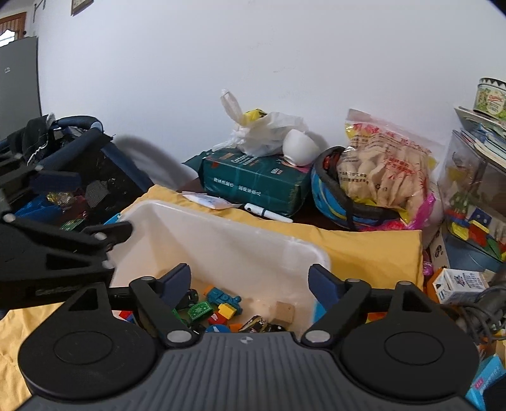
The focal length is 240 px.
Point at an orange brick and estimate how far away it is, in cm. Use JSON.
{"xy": [235, 327], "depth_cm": 30.1}
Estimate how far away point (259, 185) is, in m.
0.524
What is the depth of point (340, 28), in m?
0.404
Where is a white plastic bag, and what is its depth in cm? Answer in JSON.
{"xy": [262, 133], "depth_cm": 52.8}
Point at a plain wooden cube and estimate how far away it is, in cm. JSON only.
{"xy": [284, 311], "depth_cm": 30.9}
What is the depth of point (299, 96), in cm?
55.3
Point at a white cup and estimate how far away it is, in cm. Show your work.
Pixel: (298, 149)
Endpoints: (287, 162), (309, 136)
Apparent size = √((309 - 287)² + (162 - 136)²) = 34 px
True size ≈ 8.0 cm
Depth = focal length · true size / apparent size = 240 · 8.0 / 34 = 56.5 cm
